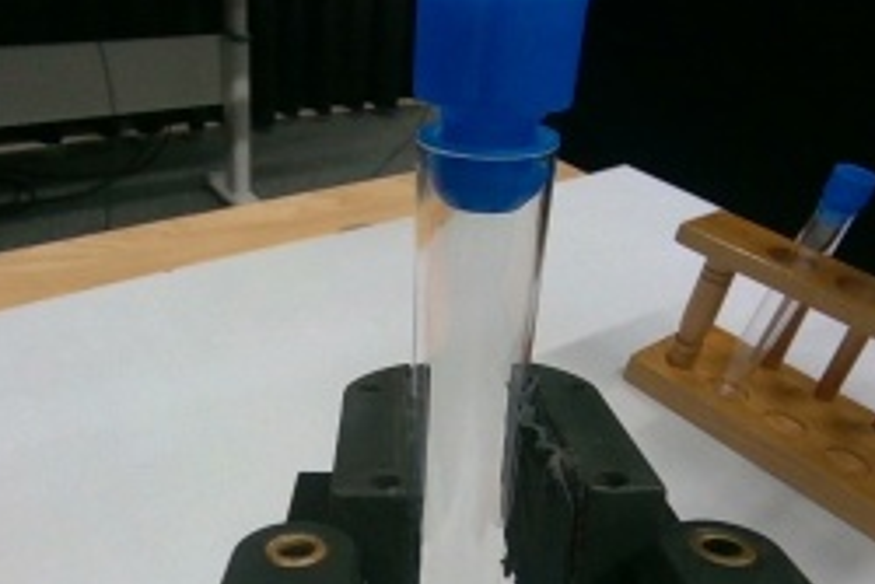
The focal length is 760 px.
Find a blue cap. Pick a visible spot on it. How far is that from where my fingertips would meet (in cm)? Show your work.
Where the fingertips would meet: pixel (457, 457), depth ≈ 11.4 cm
Blue cap: pixel (498, 33), depth ≈ 5.7 cm
Forward = object depth - fingertip depth = 5.7 - 11.4 = -5.7 cm
Right of the fingertips ≈ -0.2 cm
Down from the fingertips ≈ -3.5 cm
Distance = √(forward² + right² + down²) = √((-5.7)² + (-0.2)² + (-3.5)²) = 6.7 cm
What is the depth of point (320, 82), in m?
2.344
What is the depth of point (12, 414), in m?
0.314
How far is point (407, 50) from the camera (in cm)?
247.1
